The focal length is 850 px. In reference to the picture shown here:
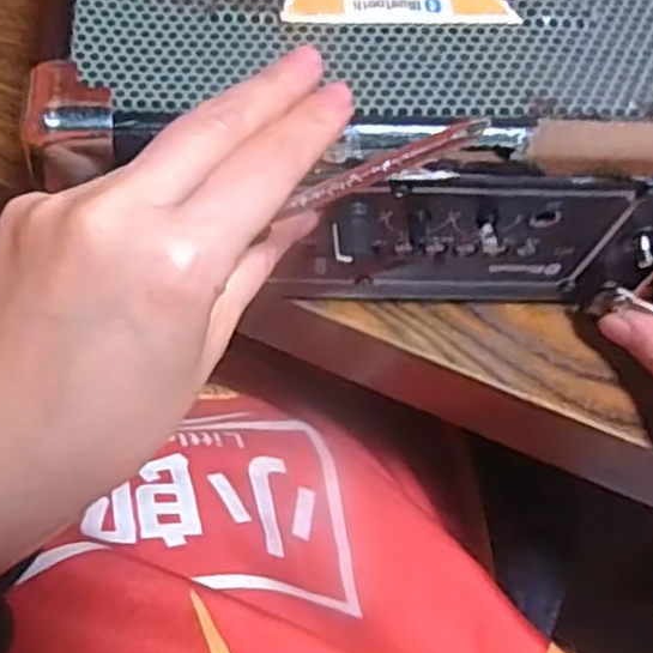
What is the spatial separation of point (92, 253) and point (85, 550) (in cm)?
13.6

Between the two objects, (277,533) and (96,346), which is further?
(277,533)

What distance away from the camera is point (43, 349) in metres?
0.196

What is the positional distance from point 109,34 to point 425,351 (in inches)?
6.20

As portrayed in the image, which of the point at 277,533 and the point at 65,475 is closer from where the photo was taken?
the point at 65,475

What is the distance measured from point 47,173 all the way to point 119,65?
0.120 ft

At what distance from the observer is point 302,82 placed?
0.233m

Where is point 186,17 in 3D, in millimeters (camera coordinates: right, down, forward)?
(-43, -91, 248)

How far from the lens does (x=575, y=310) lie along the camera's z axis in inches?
13.18

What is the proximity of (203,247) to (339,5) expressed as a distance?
107 mm

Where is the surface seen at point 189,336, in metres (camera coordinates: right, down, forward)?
(-0.034, 0.002, 0.200)

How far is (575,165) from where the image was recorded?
0.830 feet

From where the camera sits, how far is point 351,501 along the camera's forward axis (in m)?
0.363

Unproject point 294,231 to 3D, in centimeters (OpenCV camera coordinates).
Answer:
(-1.1, -2.7, 24.7)

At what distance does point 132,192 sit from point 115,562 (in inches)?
5.58

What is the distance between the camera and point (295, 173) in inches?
8.31

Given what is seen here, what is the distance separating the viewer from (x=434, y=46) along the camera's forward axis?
0.840 ft

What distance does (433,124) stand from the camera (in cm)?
24.3

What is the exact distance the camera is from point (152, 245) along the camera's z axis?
187mm

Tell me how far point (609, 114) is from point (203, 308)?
0.132 meters
